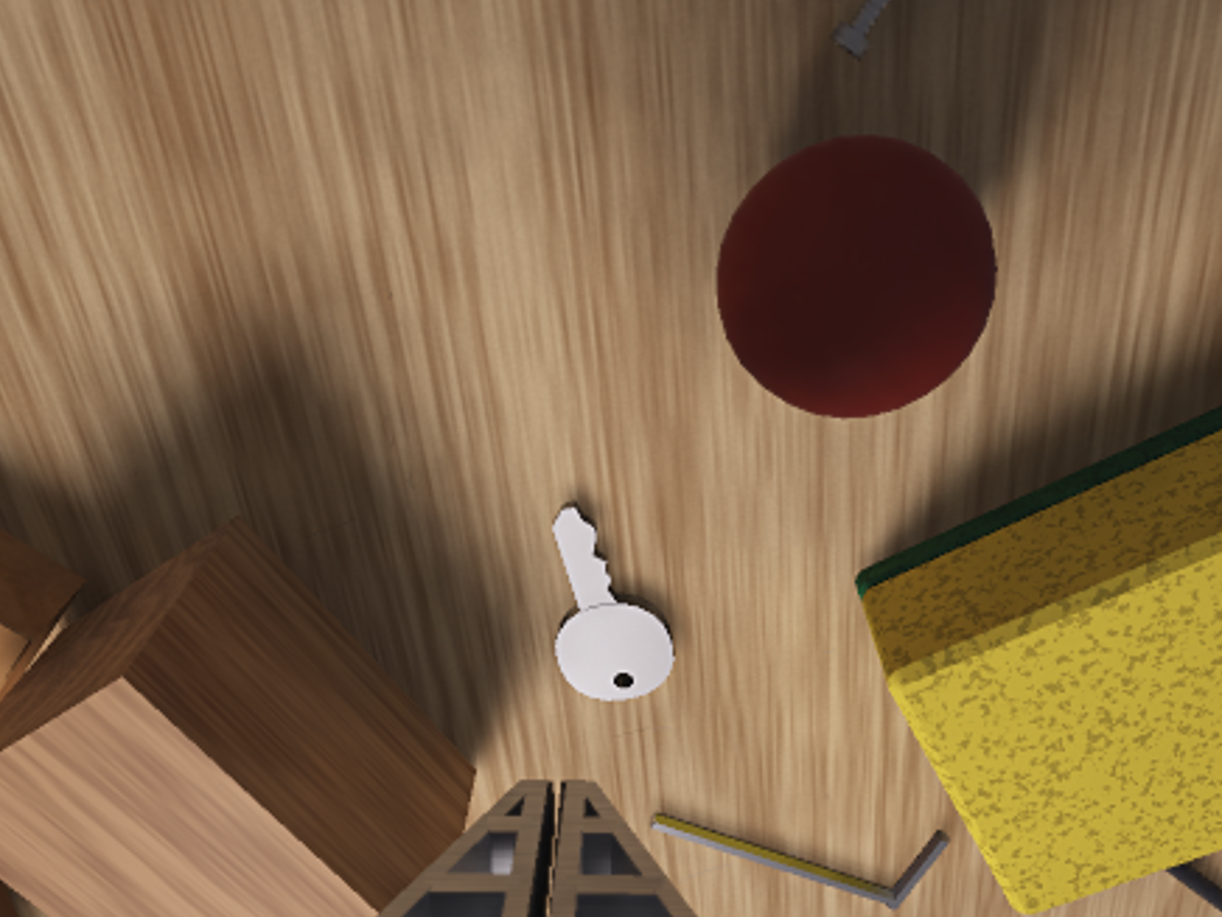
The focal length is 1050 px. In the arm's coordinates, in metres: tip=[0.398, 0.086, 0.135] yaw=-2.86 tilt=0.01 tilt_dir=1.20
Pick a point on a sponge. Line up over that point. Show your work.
Sponge: at (1220, 623)
Going straight down, the gripper lands at: (582, 573)
Error right in the picture ≈ 0.102 m
Error up in the picture ≈ 0.011 m (as if seen from straight overhead; perspective puts the point's pixel below the landing spot)
Picture right, in the arm's axes = (cos(yaw), sin(yaw)) = (cos(-2.86), sin(-2.86)) = (-0.961, -0.278)
Picture up, in the arm's axes = (-sin(yaw), cos(yaw)) = (0.278, -0.961)
Move = error right × picture right + error up × picture up = 0.102 × (-0.961, -0.278) + 0.011 × (0.278, -0.961) = (-0.095, -0.039) m
Target = tip + move = (0.398, 0.086) + (-0.095, -0.039) = (0.303, 0.047) m
Distance to move = √((-0.095)² + (-0.039)²) = 0.103 m
Lined up already (within 0.02 m)? 0.103 ≥ 0.02, so no
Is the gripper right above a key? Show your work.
Key: at (606, 621)
Going straight down, the gripper lands at: (582, 573)
Error right in the picture ≈ 0.005 m
Error up in the picture ≈ -0.011 m
Picture right, in the arm's axes = (cos(yaw), sin(yaw)) = (cos(-2.86), sin(-2.86)) = (-0.961, -0.278)
Picture up, in the arm's axes = (-sin(yaw), cos(yaw)) = (0.278, -0.961)
Move = error right × picture right + error up × picture up = 0.005 × (-0.961, -0.278) + (-0.011) × (0.278, -0.961) = (-0.008, 0.009) m
Target = tip + move = (0.398, 0.086) + (-0.008, 0.009) = (0.390, 0.095) m
Distance to move = √((-0.008)² + 0.009²) = 0.012 m
Lined up (within 0.02 m)? 0.012 < 0.02, so yes
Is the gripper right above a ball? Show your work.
Ball: at (856, 276)
Going straight down, the gripper lands at: (582, 573)
Error right in the picture ≈ 0.038 m
Error up in the picture ≈ 0.066 m
Picture right, in the arm's axes = (cos(yaw), sin(yaw)) = (cos(-2.86), sin(-2.86)) = (-0.961, -0.278)
Picture up, in the arm's axes = (-sin(yaw), cos(yaw)) = (0.278, -0.961)
Move = error right × picture right + error up × picture up = 0.038 × (-0.961, -0.278) + 0.066 × (0.278, -0.961) = (-0.018, -0.074) m
Target = tip + move = (0.398, 0.086) + (-0.018, -0.074) = (0.380, 0.012) m
Distance to move = √((-0.018)² + (-0.074)²) = 0.076 m
Lined up (within 0.02 m)? 0.076 ≥ 0.02, so no
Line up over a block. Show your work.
Block: at (206, 786)
Going straight down, the gripper lands at: (582, 573)
Error right in the picture ≈ -0.056 m
Error up in the picture ≈ -0.012 m
Picture right, in the arm's axes = (cos(yaw), sin(yaw)) = (cos(-2.86), sin(-2.86)) = (-0.961, -0.278)
Picture up, in the arm's axes = (-sin(yaw), cos(yaw)) = (0.278, -0.961)
Move = error right × picture right + error up × picture up = -0.056 × (-0.961, -0.278) + (-0.012) × (0.278, -0.961) = (0.050, 0.027) m
Target = tip + move = (0.398, 0.086) + (0.050, 0.027) = (0.448, 0.113) m
Distance to move = √(0.050² + 0.027²) = 0.057 m
Lined up already (within 0.02 m)? 0.057 ≥ 0.02, so no
